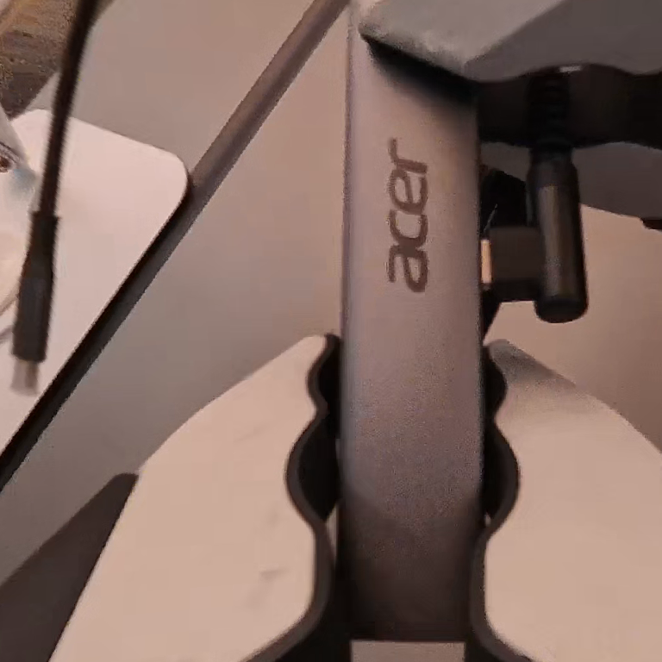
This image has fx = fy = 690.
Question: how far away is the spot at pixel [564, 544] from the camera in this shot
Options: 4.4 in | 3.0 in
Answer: 3.0 in

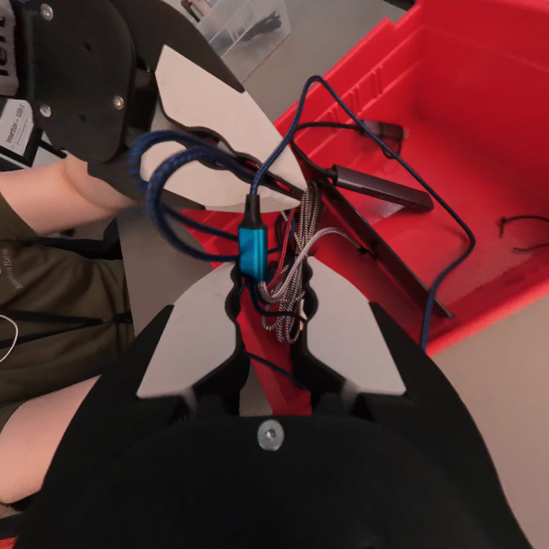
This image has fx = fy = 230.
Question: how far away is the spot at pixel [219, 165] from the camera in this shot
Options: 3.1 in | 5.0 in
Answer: 5.0 in

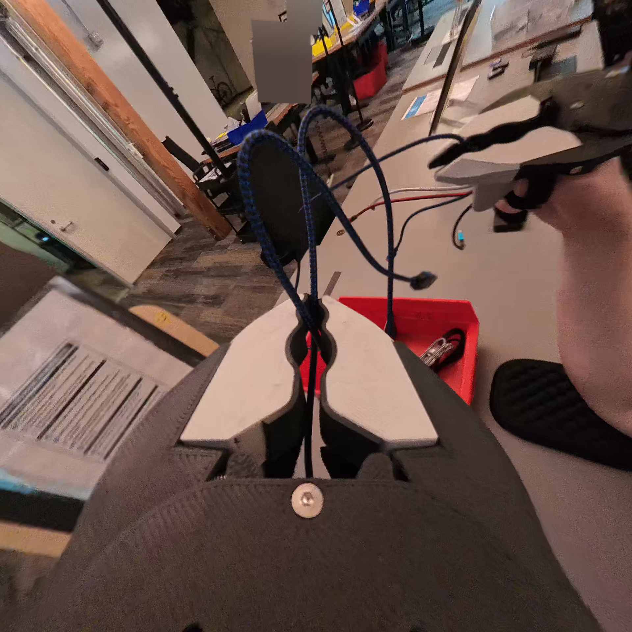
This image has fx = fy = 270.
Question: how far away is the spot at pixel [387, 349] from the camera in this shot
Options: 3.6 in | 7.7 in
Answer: 3.6 in

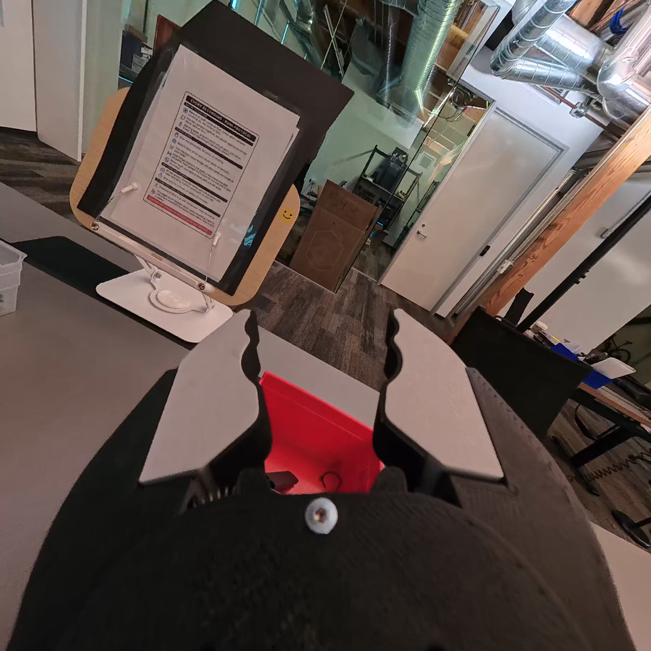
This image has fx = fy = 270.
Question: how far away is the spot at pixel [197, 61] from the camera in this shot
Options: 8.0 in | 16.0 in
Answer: 16.0 in

